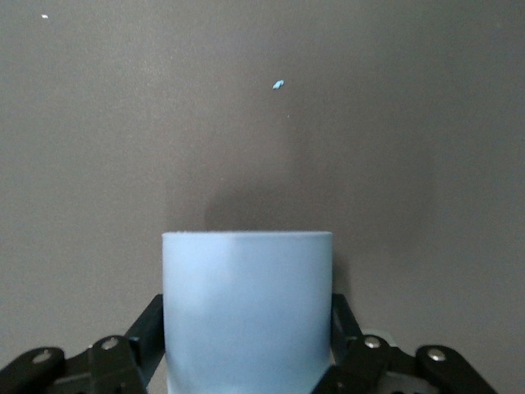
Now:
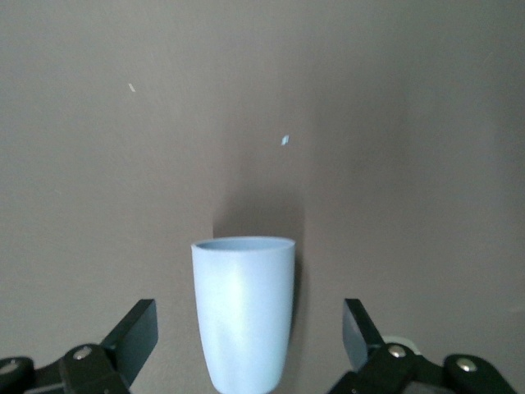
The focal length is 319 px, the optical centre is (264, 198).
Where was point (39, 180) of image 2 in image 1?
out of view
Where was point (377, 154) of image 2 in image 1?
[420, 98]
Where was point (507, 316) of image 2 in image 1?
out of view
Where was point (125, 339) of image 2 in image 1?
on the gripper
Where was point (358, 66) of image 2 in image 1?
out of view
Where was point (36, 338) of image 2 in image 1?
out of view
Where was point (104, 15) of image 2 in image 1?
out of view
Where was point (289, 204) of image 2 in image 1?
[287, 179]
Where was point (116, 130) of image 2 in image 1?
[23, 78]
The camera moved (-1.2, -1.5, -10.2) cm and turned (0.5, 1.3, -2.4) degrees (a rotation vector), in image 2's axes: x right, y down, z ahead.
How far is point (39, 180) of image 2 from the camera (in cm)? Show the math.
In image 1: out of view, so can't triangulate
Depth by eye ≈ 28.4 cm
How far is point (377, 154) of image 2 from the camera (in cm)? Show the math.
In image 1: (420, 98)
Lens distortion: small
Without the rotation = (420, 98) rotated by (-0.5, -1.3, 2.4) degrees = (415, 108)
Disparity in y = 108 − 154 = -46 px
Pixels from centre = 108 − 198 = -90 px
Depth = (focal length × move down − pixels from centre × move ahead) / disparity = (319 × (-1.5) − (-90) × (-10.2)) / (-46) = (-478.5 − 918) / (-46) = -1396.5 / (-46) = 30.4 cm
